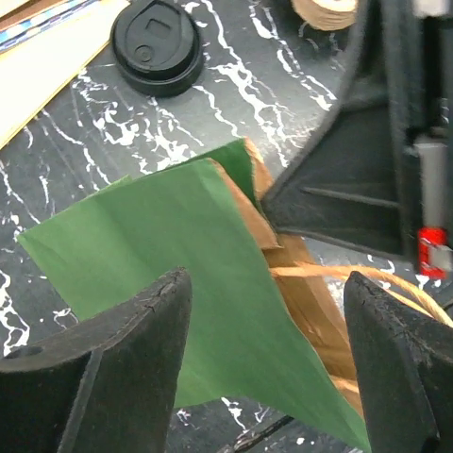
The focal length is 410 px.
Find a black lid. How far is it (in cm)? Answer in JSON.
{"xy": [155, 38], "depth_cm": 38.0}
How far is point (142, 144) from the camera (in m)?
0.41
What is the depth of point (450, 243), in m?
0.13
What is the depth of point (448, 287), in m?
0.45
